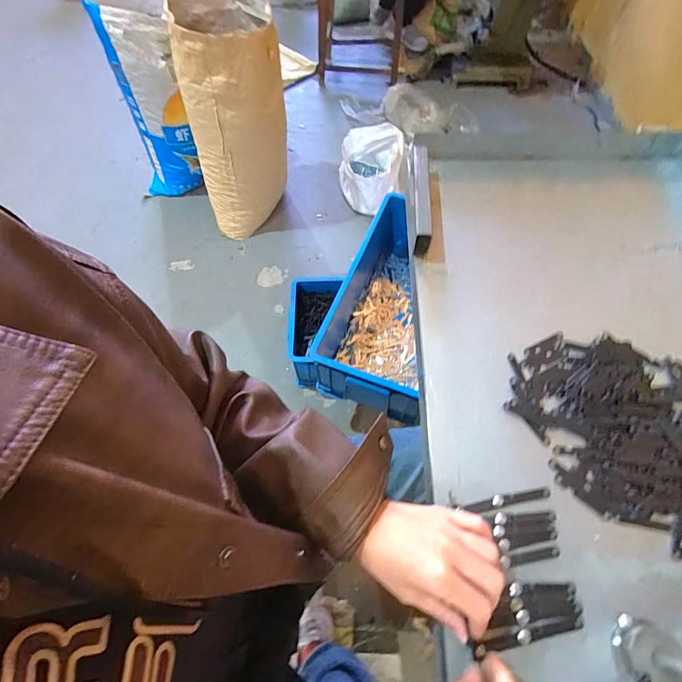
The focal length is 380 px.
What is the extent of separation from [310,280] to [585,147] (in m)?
0.819

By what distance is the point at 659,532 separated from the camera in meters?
0.329

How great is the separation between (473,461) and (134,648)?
0.288 meters

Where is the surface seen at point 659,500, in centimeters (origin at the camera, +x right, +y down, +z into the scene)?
(28.3, 14.1, 33.9)

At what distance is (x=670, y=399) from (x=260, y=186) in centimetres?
135.2

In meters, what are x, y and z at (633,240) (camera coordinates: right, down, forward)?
(0.384, -0.131, 0.499)

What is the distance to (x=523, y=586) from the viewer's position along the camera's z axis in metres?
0.310

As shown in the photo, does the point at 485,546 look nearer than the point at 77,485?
No

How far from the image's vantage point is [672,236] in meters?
0.507

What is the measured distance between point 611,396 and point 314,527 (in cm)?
31.7

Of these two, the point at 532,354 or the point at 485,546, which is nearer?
the point at 485,546

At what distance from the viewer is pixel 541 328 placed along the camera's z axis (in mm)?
428

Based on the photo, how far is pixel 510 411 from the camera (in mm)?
385

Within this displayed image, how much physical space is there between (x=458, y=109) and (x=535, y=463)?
2324 millimetres

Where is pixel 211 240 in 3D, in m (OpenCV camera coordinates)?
(-0.582, -0.453, 1.711)

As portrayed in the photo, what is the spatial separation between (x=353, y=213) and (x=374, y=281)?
0.641 m

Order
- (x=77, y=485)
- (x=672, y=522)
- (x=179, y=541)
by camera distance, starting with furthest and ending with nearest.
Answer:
(x=672, y=522)
(x=179, y=541)
(x=77, y=485)

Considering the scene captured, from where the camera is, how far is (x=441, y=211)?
526mm

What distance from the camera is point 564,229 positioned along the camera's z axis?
50.9cm

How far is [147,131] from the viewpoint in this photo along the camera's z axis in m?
1.505

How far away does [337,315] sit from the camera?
3.700ft

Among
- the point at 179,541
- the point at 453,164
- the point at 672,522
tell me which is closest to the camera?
the point at 179,541

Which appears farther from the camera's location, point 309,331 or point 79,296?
point 309,331
